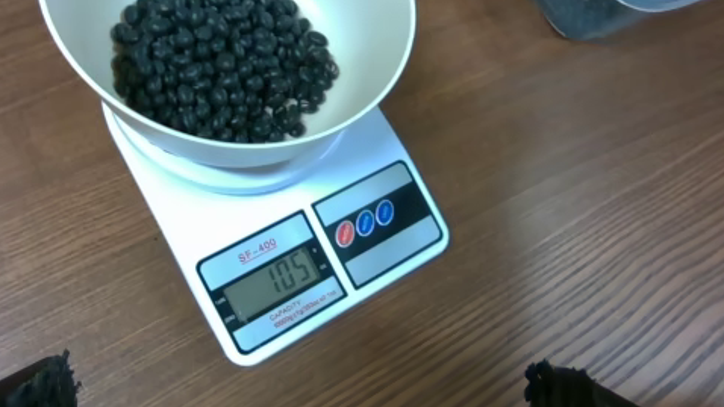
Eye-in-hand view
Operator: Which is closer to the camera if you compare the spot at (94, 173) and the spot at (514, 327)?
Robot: The spot at (94, 173)
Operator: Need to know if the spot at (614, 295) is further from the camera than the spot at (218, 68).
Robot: Yep
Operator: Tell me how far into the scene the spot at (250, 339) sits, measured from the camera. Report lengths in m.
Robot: Approx. 0.252 meters
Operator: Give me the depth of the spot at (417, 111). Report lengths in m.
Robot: Approx. 0.349 meters
